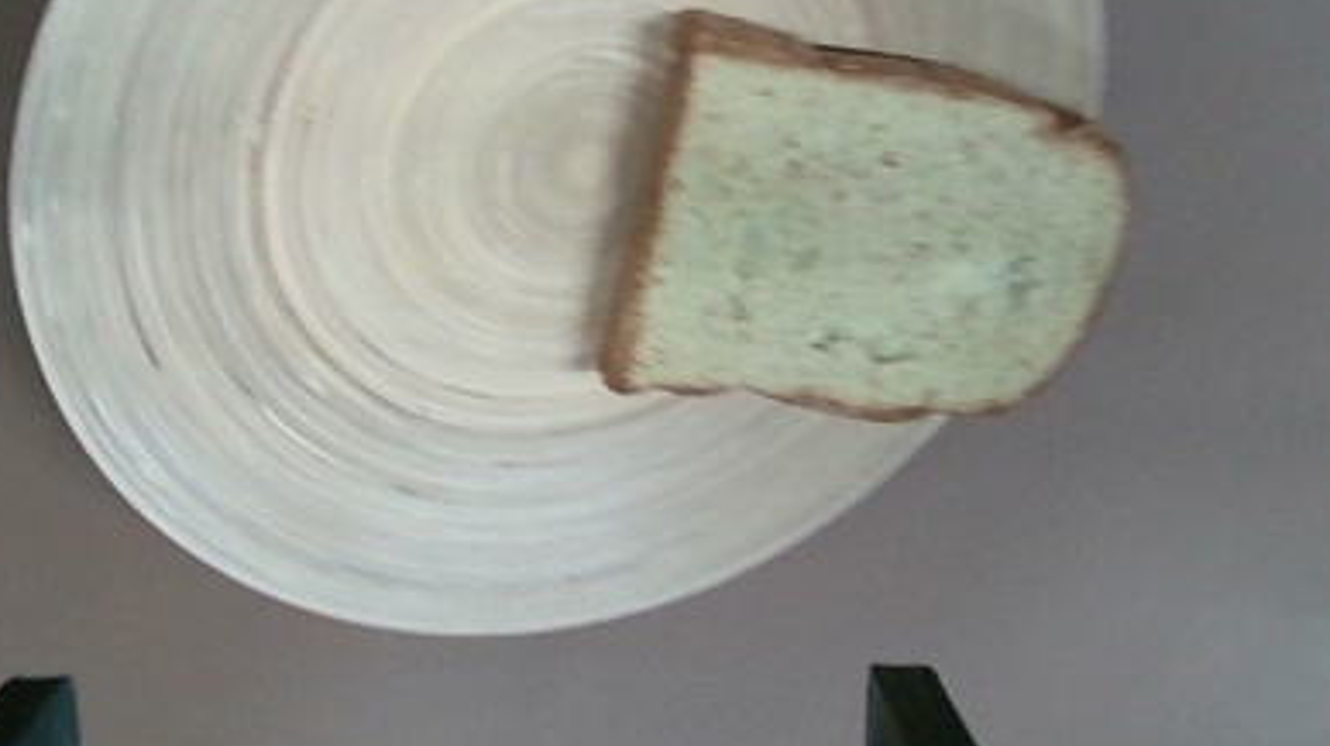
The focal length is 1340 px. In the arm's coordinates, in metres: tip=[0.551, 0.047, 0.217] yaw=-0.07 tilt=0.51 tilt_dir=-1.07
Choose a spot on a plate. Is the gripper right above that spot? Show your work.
Plate: at (335, 108)
Spot straight below the gripper: (281, 62)
Error right in the image: about 0.012 m
Error up in the image: about -0.017 m
Image right, in the arm's axes = (cos(yaw), sin(yaw)) = (cos(-0.07), sin(-0.07)) = (0.998, -0.070)
Image up, in the arm's axes = (-sin(yaw), cos(yaw)) = (0.070, 0.998)
Move = error right * image right + error up * image up = 0.012 * (0.998, -0.070) + (-0.017) * (0.070, 0.998) = (0.011, -0.018) m
Target = tip + move = (0.551, 0.047) + (0.011, -0.018) = (0.562, 0.029) m
Length of the move = sqrt(0.011^2 + (-0.018)^2) = 0.021 m
Lined up (within 0.02 m)? 0.021 >= 0.02, so no
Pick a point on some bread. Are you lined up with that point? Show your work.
Bread: at (878, 238)
Spot straight below the gripper: (281, 62)
Error right in the image: about 0.160 m
Error up in the image: about -0.069 m
Image right, in the arm's axes = (cos(yaw), sin(yaw)) = (cos(-0.07), sin(-0.07)) = (0.998, -0.070)
Image up, in the arm's axes = (-sin(yaw), cos(yaw)) = (0.070, 0.998)
Move = error right * image right + error up * image up = 0.160 * (0.998, -0.070) + (-0.069) * (0.070, 0.998) = (0.155, -0.080) m
Target = tip + move = (0.551, 0.047) + (0.155, -0.080) = (0.706, -0.033) m
Length of the move = sqrt(0.155^2 + (-0.080)^2) = 0.174 m
Lined up (within 0.02 m)? 0.174 >= 0.02, so no
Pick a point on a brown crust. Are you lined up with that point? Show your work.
Brown crust: at (702, 32)
Spot straight below the gripper: (281, 62)
Error right in the image: about 0.111 m
Error up in the image: about -0.004 m
Image right, in the arm's axes = (cos(yaw), sin(yaw)) = (cos(-0.07), sin(-0.07)) = (0.998, -0.070)
Image up, in the arm's axes = (-sin(yaw), cos(yaw)) = (0.070, 0.998)
Move = error right * image right + error up * image up = 0.111 * (0.998, -0.070) + (-0.004) * (0.070, 0.998) = (0.110, -0.012) m
Target = tip + move = (0.551, 0.047) + (0.110, -0.012) = (0.661, 0.035) m
Length of the move = sqrt(0.110^2 + (-0.012)^2) = 0.111 m
Lined up (within 0.02 m)? 0.111 >= 0.02, so no
